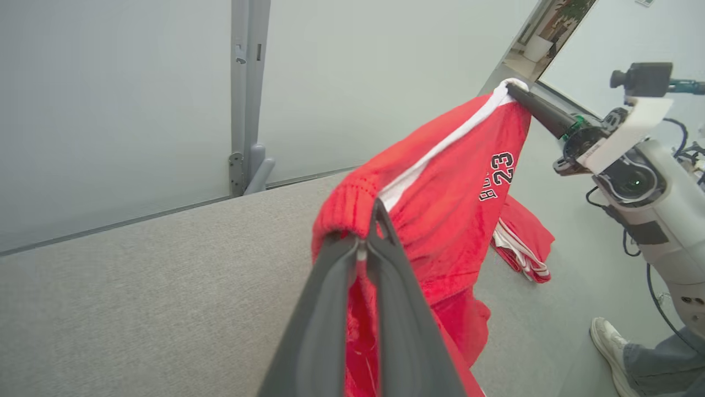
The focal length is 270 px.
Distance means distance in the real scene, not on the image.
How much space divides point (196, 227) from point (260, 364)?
20.5 centimetres

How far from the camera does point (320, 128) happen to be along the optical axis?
2.638 feet

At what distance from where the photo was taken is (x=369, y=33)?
0.66m

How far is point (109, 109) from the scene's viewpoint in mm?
458

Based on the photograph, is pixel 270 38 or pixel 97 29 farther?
pixel 270 38

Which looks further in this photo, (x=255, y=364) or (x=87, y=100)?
(x=87, y=100)

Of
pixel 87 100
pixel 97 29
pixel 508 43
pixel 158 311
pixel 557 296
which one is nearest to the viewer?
pixel 158 311

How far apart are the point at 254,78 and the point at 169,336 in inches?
19.82

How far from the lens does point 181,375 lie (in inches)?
9.87

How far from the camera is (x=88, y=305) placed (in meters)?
0.27

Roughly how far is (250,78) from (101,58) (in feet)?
0.81

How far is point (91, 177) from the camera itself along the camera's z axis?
0.52 meters

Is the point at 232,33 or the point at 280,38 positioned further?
the point at 280,38

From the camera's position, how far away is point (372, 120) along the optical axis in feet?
2.96

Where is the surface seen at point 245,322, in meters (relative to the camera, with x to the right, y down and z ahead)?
(-0.122, 0.153, 0.302)

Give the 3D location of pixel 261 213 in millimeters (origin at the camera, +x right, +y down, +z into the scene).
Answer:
(-144, 38, 424)

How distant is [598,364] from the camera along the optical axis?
0.86 metres

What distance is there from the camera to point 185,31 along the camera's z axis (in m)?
0.44

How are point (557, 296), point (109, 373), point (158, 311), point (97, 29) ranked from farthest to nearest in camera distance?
point (557, 296) > point (97, 29) > point (158, 311) > point (109, 373)

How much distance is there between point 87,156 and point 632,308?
1950mm

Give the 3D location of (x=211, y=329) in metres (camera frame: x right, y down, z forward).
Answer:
(-0.154, 0.153, 0.286)

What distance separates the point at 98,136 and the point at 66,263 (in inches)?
11.62

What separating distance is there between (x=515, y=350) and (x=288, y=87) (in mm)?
684
